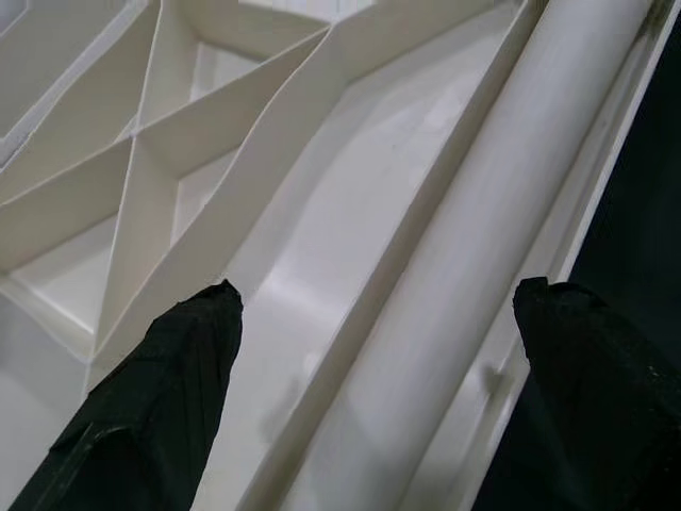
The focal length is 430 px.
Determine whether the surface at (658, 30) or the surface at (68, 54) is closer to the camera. the surface at (658, 30)
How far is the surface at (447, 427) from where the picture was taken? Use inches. ~4.8 inches
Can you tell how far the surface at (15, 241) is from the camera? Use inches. ~7.7 inches
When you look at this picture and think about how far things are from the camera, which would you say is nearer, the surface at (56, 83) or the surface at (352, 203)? the surface at (352, 203)
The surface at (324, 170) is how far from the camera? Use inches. ~7.7 inches
